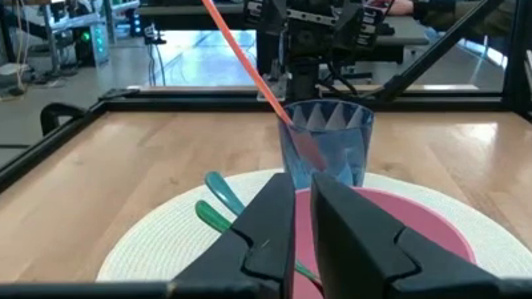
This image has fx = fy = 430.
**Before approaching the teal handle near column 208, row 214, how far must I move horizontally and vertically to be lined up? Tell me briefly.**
Approximately 4.3 centimetres left and 10.2 centimetres down.

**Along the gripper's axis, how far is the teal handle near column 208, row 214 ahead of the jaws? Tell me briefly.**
Around 14.2 centimetres forward.

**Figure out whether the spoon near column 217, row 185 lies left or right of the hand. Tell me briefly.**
Left for the spoon near column 217, row 185.

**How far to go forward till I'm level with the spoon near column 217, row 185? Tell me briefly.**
About 17.4 centimetres along the axis.

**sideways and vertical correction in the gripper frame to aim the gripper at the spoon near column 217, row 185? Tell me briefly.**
The gripper should go 3.9 centimetres left and 9.8 centimetres down.

